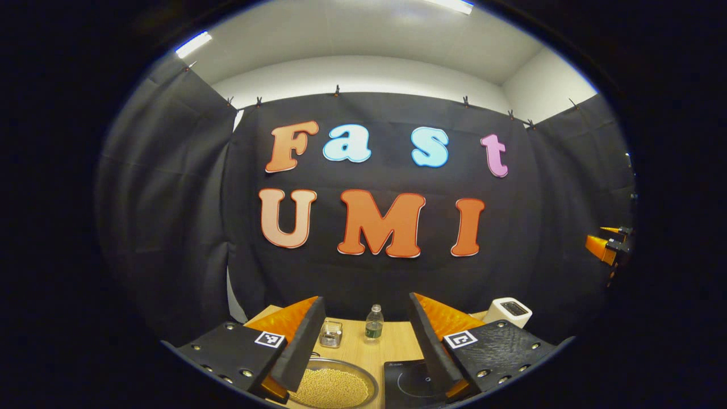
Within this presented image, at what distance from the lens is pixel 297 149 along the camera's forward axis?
0.749 metres

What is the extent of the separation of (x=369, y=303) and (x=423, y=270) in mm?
309

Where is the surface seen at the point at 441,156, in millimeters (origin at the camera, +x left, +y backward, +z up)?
(-330, -688, 244)

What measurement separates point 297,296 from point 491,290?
100.0cm

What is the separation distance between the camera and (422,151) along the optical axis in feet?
2.312

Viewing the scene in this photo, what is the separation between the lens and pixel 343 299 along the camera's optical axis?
75.9 centimetres

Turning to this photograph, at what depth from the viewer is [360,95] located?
0.740m

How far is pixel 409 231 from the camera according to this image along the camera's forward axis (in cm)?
69.7

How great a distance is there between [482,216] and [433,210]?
238mm

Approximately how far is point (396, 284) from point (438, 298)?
0.233 m

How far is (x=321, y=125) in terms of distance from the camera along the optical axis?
75.2 centimetres

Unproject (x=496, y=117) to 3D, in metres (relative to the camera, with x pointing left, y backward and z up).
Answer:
(-0.706, -0.655, 0.545)

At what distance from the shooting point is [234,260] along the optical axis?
81.9 centimetres

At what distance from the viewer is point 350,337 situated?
554 millimetres

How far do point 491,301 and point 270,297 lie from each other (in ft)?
4.054

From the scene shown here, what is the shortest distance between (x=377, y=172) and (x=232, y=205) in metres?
0.804

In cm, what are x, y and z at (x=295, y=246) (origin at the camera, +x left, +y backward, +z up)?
(30.8, -77.0, -20.2)

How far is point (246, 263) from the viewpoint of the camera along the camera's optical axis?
0.813m
